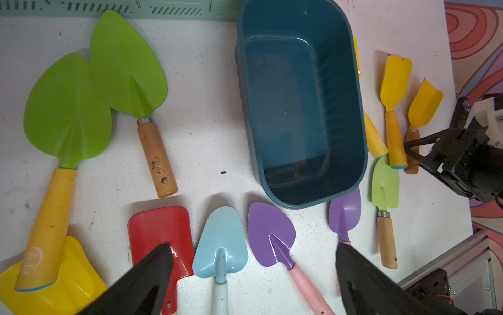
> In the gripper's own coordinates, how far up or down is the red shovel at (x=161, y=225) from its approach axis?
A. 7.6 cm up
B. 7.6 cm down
B
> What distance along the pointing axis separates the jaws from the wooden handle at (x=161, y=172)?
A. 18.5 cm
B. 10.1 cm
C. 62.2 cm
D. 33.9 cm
B
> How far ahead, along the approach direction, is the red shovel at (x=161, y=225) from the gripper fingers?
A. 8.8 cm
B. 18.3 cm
A
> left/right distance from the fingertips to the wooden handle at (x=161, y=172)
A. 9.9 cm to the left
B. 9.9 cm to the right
A
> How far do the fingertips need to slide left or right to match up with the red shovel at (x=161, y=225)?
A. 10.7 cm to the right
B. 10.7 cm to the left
B
